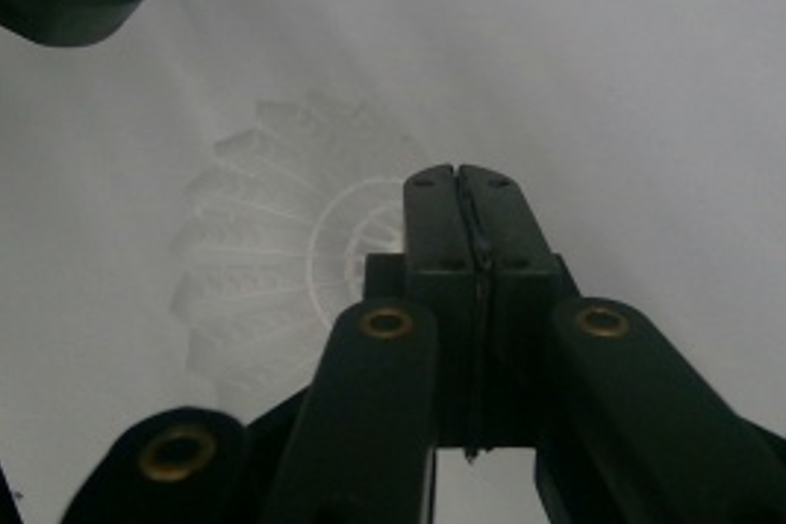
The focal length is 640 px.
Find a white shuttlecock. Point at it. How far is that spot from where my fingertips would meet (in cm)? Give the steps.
Where the fingertips would meet: at (452, 213), depth ≈ 11.2 cm
White shuttlecock: at (295, 198), depth ≈ 21.1 cm
Forward = object depth - fingertip depth = 21.1 - 11.2 = 9.9 cm
Right of the fingertips ≈ -4.4 cm
Down from the fingertips ≈ 0.1 cm
Total distance = sqrt(forward^2 + right^2 + down^2) = sqrt(9.9^2 + (-4.4)^2 + 0.1^2) = 10.8 cm
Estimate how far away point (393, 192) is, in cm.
21.1
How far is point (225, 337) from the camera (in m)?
0.20
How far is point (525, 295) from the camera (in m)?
0.08
